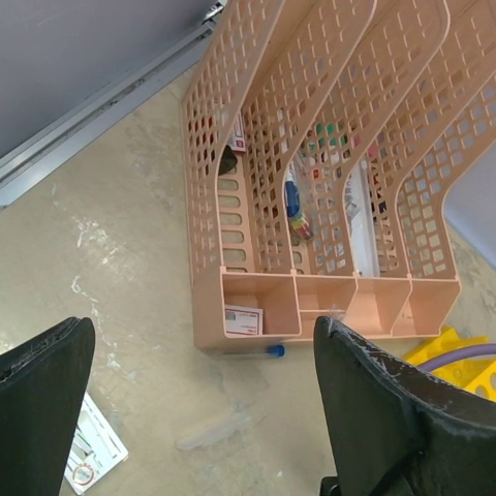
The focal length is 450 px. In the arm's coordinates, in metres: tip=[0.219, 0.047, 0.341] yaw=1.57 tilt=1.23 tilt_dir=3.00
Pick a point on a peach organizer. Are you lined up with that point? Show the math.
Peach organizer: pixel (400, 78)
Where the gripper would land, going straight down: (90, 391)
Gap right in the picture ≈ 0.243 m
Gap up in the picture ≈ 0.290 m
Picture right, in the arm's axes = (cos(yaw), sin(yaw)) = (cos(1.57), sin(1.57)) = (0.001, 1.000)
Picture up, in the arm's axes = (-sin(yaw), cos(yaw)) = (-1.000, 0.001)
Move = gap right * picture right + gap up * picture up = 0.243 * (0.001, 1.000) + 0.290 * (-1.000, 0.001) = (-0.290, 0.243) m
Target = tip + move = (0.219, 0.047) + (-0.290, 0.243) = (-0.071, 0.290) m
Distance to move = sqrt((-0.290)^2 + 0.243^2) = 0.378 m
Lined up (within 0.02 m)? 0.378 >= 0.02, so no
